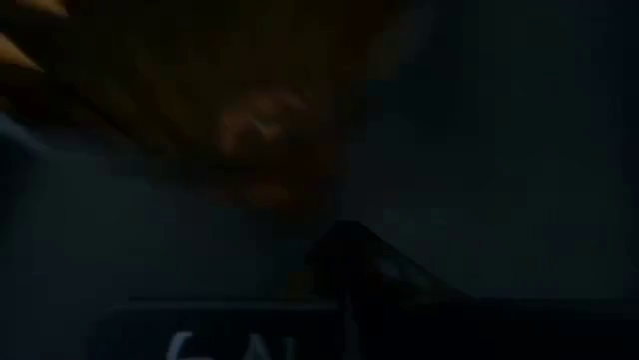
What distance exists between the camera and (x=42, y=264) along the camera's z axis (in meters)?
0.151

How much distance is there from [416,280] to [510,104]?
14.1 centimetres

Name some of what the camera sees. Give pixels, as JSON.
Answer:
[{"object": "cup", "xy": [250, 110]}]

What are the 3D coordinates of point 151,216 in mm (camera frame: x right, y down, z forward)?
(-83, 16, 156)

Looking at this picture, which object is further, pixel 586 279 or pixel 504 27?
pixel 504 27

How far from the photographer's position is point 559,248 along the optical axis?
0.147m

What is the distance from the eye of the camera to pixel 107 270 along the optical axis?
15.0 centimetres

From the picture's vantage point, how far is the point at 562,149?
16.0cm

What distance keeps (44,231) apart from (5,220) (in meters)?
0.020

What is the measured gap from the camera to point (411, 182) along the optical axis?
15.7cm

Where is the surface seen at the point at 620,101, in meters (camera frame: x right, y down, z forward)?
(0.155, -0.042, 0.166)

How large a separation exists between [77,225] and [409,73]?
7.25 inches

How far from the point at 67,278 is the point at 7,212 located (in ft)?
0.154

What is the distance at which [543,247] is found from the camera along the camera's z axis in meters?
0.148

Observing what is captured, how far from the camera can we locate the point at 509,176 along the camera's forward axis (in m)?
0.157

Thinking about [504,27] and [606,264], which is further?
[504,27]

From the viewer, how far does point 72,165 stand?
163 millimetres
